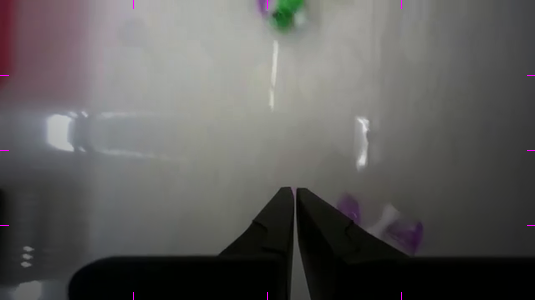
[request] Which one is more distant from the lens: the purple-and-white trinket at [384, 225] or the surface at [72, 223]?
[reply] the surface at [72, 223]
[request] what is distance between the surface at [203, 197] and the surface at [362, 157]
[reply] 11.1 cm
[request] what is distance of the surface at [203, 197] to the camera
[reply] 19.2 cm
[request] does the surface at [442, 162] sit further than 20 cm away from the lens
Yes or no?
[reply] no
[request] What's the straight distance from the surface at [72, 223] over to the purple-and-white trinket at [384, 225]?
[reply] 23.3 cm
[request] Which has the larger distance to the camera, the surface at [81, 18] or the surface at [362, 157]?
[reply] the surface at [81, 18]
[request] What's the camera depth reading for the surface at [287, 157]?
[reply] 18.1 cm
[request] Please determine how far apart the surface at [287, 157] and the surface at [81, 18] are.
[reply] 21.0 cm
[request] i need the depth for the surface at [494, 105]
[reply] 15.8 cm
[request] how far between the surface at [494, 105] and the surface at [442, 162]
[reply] 4.4 cm
